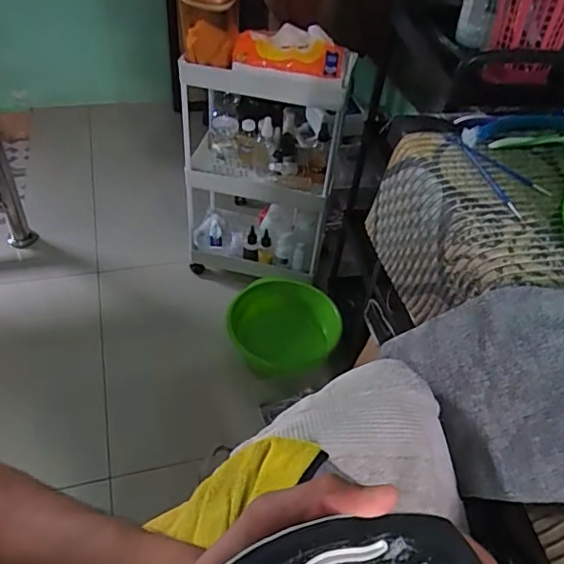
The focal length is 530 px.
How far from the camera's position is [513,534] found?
2.125 feet

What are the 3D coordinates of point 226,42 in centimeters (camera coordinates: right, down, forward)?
(-11.8, -50.7, 112.4)

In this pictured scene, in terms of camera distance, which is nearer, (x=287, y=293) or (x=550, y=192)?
(x=550, y=192)

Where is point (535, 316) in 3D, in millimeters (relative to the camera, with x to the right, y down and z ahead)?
(230, 32, 482)

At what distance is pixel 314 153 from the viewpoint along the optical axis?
1359 mm

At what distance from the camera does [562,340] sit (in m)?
0.465

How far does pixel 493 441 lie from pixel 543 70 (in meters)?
0.532

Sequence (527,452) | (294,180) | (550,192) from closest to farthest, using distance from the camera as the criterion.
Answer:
1. (527,452)
2. (550,192)
3. (294,180)

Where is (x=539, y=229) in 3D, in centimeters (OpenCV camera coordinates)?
(28.1, -5.8, 57.9)

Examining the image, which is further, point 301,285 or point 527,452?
point 301,285

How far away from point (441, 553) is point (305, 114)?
1428mm

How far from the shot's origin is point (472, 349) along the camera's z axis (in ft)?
1.790

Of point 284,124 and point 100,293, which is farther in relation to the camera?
point 100,293

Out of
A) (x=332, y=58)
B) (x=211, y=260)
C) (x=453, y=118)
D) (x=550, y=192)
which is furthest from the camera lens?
(x=211, y=260)

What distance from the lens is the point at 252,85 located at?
3.728ft

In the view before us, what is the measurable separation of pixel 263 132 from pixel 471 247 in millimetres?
880

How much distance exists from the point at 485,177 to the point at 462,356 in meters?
0.225

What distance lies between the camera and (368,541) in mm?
223

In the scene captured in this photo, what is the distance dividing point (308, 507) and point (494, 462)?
365mm

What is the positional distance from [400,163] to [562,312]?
0.281 meters

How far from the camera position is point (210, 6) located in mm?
1017

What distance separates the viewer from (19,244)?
1.650 meters

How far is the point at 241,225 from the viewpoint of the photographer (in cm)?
155.3
